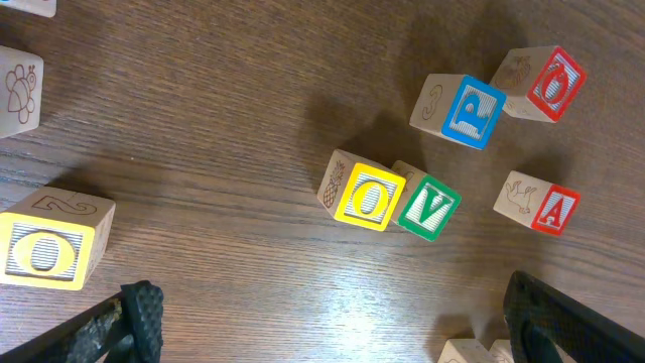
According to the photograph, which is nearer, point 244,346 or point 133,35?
point 133,35

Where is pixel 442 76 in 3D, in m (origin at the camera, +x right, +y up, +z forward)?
(0.062, 0.055, 0.169)

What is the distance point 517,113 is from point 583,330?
0.540ft

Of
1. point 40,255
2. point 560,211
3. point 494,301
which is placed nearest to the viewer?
point 40,255

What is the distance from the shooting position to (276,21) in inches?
6.00

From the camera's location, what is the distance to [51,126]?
0.458 feet

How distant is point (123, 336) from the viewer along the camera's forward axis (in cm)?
7.3

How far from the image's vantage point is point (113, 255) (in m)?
0.163

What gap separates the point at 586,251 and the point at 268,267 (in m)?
0.266

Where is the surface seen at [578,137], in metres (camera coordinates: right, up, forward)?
(0.182, 0.032, 0.230)

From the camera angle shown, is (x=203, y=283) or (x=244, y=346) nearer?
(x=203, y=283)

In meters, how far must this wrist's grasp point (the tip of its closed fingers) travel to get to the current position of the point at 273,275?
0.104

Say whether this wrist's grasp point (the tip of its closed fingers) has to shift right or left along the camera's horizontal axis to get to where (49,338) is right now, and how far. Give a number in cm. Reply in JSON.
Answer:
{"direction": "left", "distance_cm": 5.1}

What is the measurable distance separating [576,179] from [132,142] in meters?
0.294

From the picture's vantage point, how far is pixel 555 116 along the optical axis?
0.178m

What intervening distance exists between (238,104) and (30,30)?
0.083 m

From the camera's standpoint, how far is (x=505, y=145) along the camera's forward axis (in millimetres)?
213

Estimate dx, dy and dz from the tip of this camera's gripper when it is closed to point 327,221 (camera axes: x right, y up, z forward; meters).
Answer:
(0.003, 0.011, 0.097)

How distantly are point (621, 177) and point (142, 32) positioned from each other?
340 mm

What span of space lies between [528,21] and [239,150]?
18.3 centimetres

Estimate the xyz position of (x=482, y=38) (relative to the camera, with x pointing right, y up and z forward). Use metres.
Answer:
(0.091, 0.082, 0.185)

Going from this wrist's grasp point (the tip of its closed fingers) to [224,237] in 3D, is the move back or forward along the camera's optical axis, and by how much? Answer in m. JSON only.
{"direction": "forward", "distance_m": 0.082}

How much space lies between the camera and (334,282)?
0.208 m

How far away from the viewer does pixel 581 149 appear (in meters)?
0.234

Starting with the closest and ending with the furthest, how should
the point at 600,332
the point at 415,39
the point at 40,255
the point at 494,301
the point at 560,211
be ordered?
the point at 600,332
the point at 40,255
the point at 415,39
the point at 560,211
the point at 494,301

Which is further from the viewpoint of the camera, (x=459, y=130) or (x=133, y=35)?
(x=459, y=130)

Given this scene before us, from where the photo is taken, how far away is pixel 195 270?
0.179m
